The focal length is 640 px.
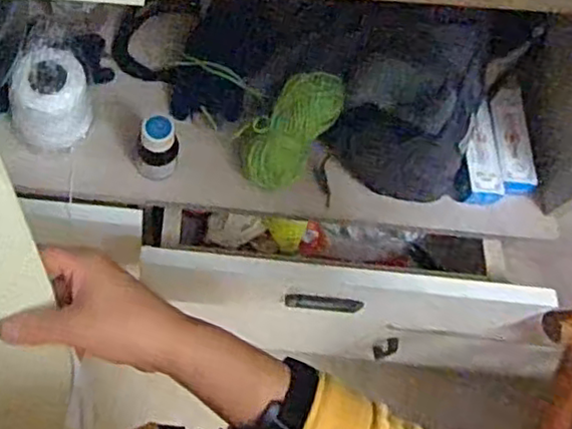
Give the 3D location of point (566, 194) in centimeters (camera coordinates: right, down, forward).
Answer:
(24.3, -2.5, 67.3)

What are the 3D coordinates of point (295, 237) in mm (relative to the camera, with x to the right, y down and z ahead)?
(4, 23, 779)

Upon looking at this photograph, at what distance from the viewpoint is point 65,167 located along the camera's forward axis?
62.2 cm

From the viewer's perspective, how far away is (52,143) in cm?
60.2

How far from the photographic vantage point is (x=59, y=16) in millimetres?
643

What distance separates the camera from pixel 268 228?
2.503 ft

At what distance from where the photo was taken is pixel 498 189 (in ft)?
2.242

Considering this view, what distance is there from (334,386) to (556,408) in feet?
2.023

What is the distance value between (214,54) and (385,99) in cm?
17.8

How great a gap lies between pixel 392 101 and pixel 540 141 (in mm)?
165

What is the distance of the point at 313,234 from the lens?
31.17 inches

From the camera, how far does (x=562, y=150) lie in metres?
0.682

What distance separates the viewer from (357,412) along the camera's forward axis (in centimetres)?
42.9

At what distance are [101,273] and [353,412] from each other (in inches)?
6.95

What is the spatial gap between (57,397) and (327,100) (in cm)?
35.8

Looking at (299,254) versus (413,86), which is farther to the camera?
(299,254)

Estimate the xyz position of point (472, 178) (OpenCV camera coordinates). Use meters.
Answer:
(0.169, -0.040, 0.684)

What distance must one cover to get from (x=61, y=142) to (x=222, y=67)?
0.182 m

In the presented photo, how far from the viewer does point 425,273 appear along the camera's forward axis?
0.779m
